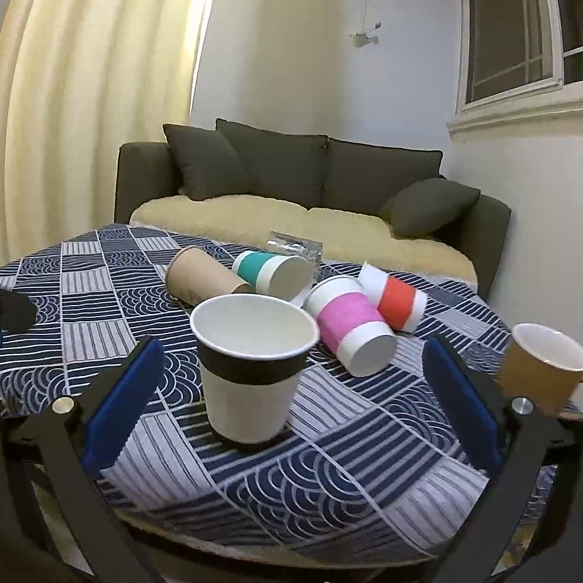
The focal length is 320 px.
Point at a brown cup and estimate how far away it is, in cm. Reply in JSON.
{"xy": [201, 280], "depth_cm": 34.5}
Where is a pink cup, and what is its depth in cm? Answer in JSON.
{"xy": [352, 322], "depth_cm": 28.8}
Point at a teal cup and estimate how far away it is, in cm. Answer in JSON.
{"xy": [274, 270], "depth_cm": 36.8}
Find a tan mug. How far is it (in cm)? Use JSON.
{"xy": [543, 369], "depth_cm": 20.5}
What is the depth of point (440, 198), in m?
1.00
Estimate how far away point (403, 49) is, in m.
1.33
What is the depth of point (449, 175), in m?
1.42
